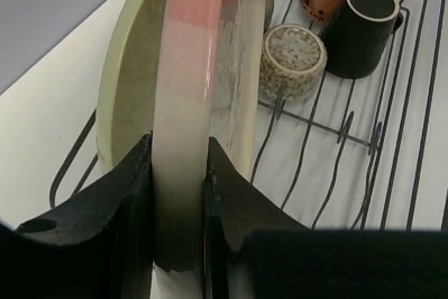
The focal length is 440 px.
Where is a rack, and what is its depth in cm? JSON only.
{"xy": [355, 139], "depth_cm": 44.1}
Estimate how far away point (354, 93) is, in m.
0.471
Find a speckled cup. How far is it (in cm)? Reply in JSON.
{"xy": [293, 61], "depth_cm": 41.5}
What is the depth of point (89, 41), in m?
0.479
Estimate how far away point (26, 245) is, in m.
0.033
